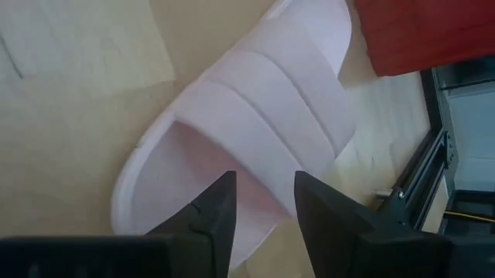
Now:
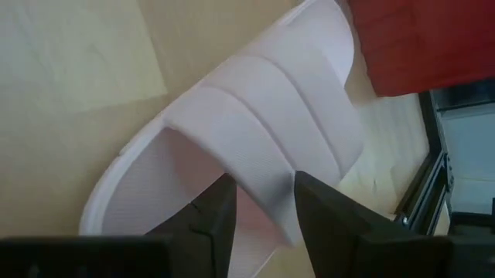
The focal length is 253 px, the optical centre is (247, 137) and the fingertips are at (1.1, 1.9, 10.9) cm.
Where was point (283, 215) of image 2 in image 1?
[282, 192]
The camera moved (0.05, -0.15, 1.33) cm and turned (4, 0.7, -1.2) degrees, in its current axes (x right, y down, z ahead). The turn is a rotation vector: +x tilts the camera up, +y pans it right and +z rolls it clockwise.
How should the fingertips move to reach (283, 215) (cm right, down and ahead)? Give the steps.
Match in image 1: (282, 192)
Lens distortion: small
With the camera's turn undone = (282, 192) rotated by (-4, -0.7, 1.2) degrees = (278, 211)
Parallax in x = 278 − 283 = -5 px, too small to triangulate
Estimated depth ≈ 11.0 cm
Right of the camera = (x − centre x) × depth ÷ focal length = (283 − 247) × 11.0 ÷ 253 = 1.6 cm
Down from the camera = (y − centre y) × depth ÷ focal length = (215 − 137) × 11.0 ÷ 253 = 3.4 cm
From the fingertips = (right, down, depth) − fingertips = (1.6, 3.4, 11.0) − (1.1, 1.9, 10.9) = (0.5, 1.5, 0.1) cm
Is that point where the fingertips would close? maybe
